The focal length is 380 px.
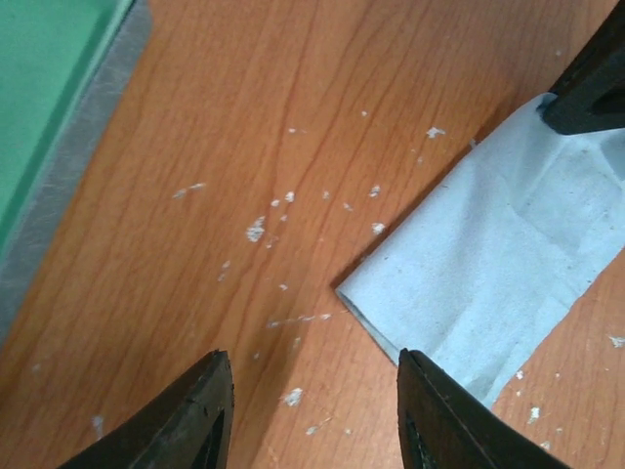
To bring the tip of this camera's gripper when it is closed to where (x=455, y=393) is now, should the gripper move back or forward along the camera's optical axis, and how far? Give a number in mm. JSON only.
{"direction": "back", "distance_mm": 25}

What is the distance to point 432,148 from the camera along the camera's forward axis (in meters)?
0.147

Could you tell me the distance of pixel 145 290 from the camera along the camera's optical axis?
0.392 ft

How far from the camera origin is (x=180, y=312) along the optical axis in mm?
121

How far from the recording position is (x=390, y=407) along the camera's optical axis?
0.429ft

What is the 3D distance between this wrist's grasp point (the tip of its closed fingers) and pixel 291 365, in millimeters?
33

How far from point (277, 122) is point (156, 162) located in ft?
0.143

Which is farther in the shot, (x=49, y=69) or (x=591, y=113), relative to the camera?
(x=591, y=113)

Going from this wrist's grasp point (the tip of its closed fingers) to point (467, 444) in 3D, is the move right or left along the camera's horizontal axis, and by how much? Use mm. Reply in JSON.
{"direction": "right", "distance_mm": 23}

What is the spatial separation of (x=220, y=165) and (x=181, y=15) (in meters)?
0.056

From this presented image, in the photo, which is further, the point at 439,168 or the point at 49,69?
the point at 439,168

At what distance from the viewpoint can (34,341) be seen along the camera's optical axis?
0.366 feet

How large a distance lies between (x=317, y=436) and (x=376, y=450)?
0.070 ft

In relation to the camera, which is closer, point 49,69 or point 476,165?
point 49,69

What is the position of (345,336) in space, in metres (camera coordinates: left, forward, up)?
(-0.012, 0.131, -0.034)

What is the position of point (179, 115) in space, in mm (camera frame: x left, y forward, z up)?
(44, 129, 41)

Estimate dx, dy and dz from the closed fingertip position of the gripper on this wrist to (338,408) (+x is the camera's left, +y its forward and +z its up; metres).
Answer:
(-0.008, 0.032, -0.023)

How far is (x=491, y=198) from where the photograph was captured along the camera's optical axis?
5.88 inches

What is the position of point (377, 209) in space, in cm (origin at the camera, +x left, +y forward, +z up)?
(-2.5, 13.9, 1.0)

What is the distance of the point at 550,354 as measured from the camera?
0.146 meters

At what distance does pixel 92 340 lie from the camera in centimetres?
11.5

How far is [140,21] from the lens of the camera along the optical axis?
116 mm

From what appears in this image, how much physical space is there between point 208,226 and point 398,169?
72 mm

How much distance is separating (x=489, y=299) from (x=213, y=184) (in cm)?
11.0

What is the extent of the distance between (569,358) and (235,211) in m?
0.140
